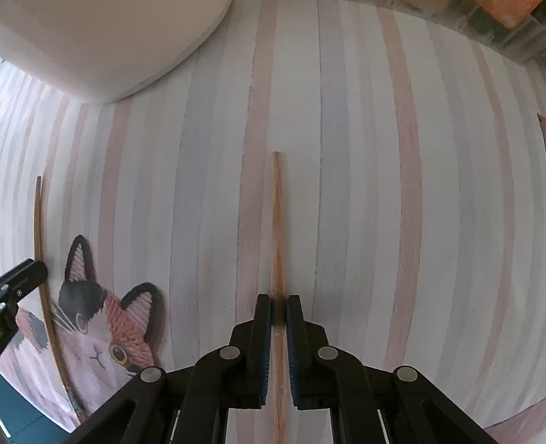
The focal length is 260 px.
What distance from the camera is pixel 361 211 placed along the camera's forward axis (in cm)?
11.4

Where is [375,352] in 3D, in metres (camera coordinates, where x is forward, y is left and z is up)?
(0.109, -0.051, -0.065)

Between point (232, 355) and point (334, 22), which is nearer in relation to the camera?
point (232, 355)

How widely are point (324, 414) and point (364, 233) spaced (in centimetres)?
10.1

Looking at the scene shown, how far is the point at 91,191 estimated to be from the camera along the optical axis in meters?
0.129

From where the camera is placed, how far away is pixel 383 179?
0.114 m

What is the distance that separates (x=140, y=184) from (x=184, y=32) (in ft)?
0.343

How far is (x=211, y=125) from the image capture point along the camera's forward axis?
12.3 centimetres

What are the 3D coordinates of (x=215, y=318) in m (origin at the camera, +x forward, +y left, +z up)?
(0.118, 0.029, -0.047)

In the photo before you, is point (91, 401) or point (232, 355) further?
point (91, 401)

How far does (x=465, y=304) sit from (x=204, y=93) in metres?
0.183

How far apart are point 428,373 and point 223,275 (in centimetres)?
12.5

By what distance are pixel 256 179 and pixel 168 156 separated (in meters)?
0.050

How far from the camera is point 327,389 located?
58 millimetres

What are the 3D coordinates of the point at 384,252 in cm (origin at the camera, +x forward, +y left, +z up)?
(11.2, -5.2, -1.4)

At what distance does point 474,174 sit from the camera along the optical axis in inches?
4.26

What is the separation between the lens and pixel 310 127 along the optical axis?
11.8cm

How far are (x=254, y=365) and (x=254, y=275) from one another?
54mm

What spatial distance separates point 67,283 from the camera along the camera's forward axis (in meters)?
0.128

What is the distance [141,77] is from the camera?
127 millimetres

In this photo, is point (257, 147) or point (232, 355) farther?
point (257, 147)
